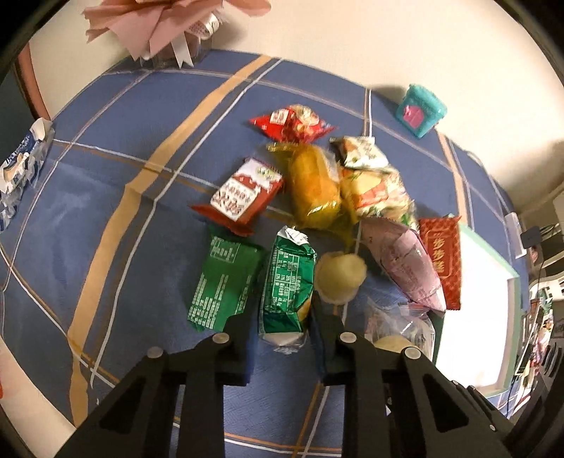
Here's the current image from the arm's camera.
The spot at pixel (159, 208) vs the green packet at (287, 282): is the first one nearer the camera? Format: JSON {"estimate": false}
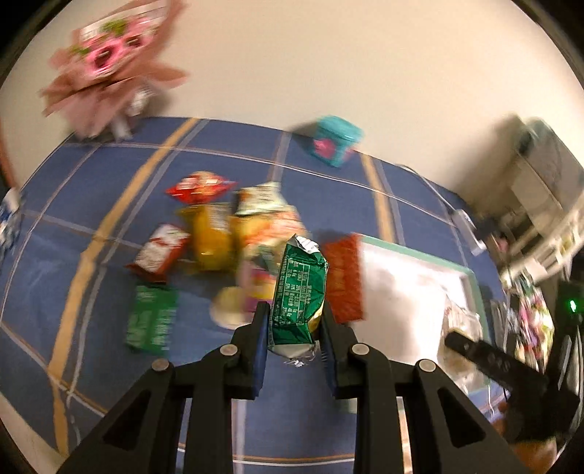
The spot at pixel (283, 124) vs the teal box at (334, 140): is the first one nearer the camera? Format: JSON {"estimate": false}
